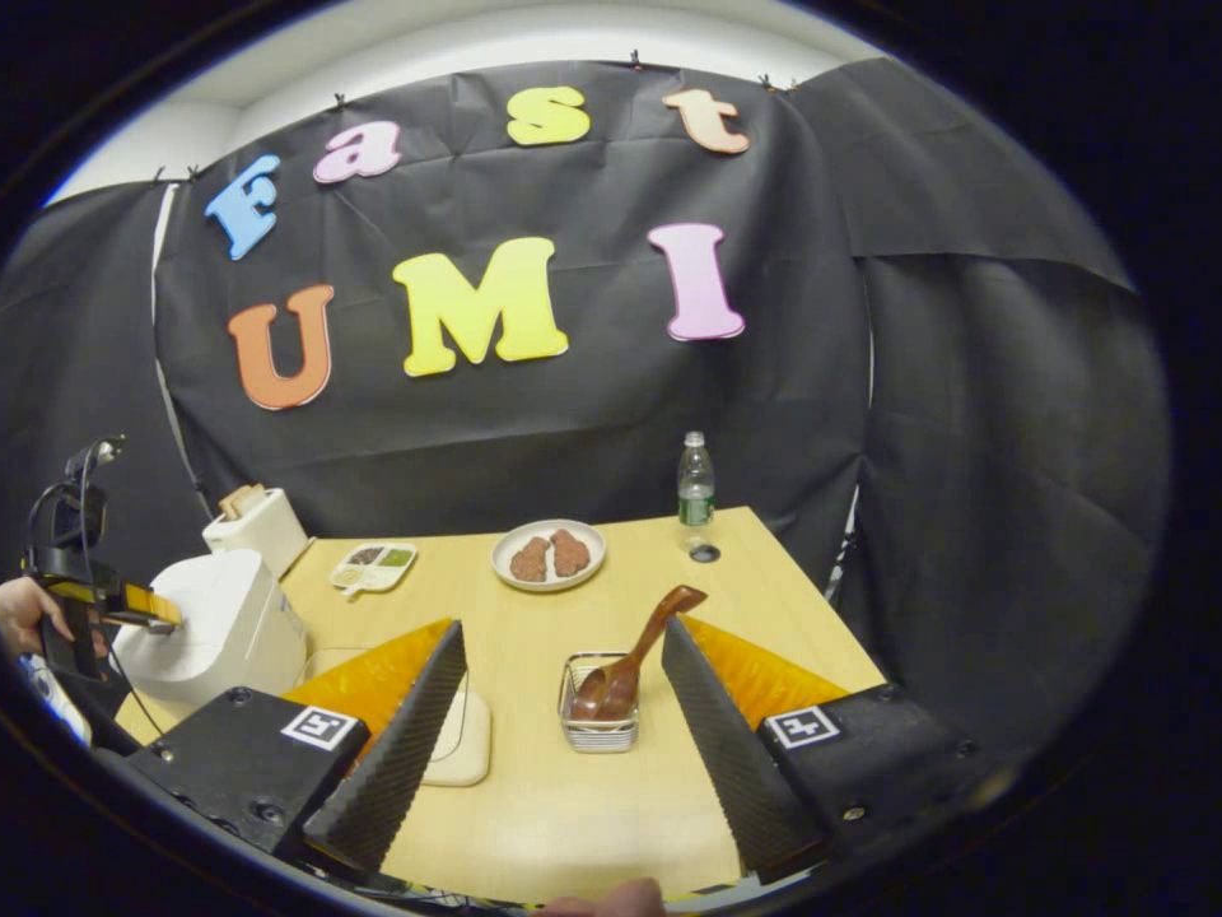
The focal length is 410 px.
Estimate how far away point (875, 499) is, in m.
0.815
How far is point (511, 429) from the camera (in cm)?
86.7
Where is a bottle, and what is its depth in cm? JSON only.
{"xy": [695, 473], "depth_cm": 63.3}
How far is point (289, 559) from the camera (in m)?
0.728
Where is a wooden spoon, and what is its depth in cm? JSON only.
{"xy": [605, 696], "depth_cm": 32.0}
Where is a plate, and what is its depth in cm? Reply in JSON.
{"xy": [588, 536], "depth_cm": 73.3}
